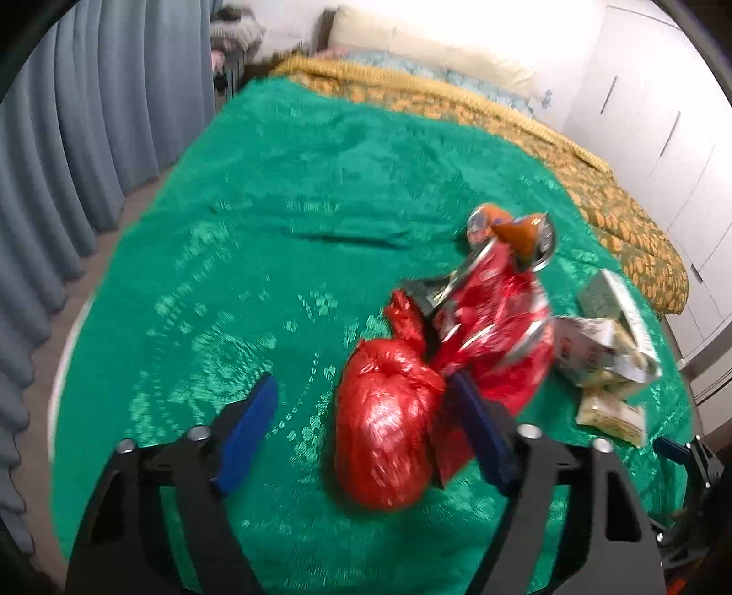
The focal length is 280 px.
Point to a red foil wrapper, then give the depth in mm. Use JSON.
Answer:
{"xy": [494, 321], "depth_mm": 128}

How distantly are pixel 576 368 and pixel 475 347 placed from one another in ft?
0.33

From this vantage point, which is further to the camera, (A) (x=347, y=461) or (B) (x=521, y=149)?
(B) (x=521, y=149)

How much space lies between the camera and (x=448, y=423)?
11.2 centimetres

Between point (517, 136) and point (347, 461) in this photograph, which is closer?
point (347, 461)

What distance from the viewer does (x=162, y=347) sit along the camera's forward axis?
131 millimetres

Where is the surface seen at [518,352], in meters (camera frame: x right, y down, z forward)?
(0.072, 0.022, 0.118)

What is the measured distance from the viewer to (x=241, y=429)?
0.08 m

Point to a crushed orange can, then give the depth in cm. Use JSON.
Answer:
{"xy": [508, 234], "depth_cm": 21.1}

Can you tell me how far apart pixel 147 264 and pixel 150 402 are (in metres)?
0.11

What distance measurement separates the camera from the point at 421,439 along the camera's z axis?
0.10 m

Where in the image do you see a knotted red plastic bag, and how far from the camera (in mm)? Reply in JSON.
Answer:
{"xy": [389, 412], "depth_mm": 105}

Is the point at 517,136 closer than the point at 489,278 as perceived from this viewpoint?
No

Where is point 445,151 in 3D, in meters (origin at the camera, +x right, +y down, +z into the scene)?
(0.127, -0.249, 0.386)

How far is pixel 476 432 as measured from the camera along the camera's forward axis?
0.272ft

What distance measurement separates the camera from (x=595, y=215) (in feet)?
1.48

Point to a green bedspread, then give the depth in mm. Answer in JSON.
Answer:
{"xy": [275, 192], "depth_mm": 236}

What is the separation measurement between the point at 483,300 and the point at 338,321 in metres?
0.09

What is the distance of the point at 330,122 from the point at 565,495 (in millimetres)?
527

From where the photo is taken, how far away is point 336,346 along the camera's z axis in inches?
6.24

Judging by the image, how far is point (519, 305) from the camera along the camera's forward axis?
0.13 m
